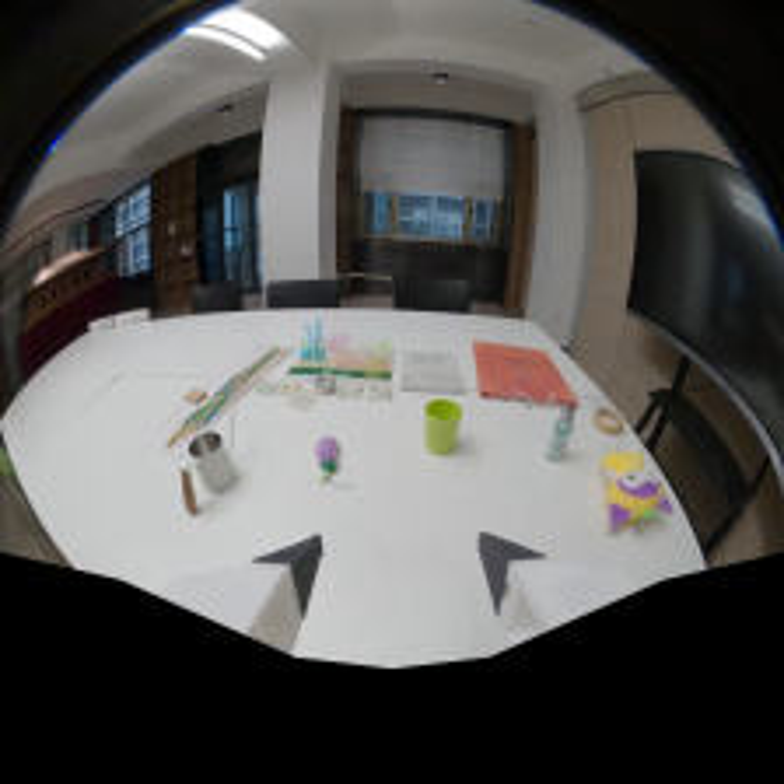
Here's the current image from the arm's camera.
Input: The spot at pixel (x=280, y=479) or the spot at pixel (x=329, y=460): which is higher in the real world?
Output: the spot at pixel (x=329, y=460)
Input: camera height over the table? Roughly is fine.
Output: 41 cm
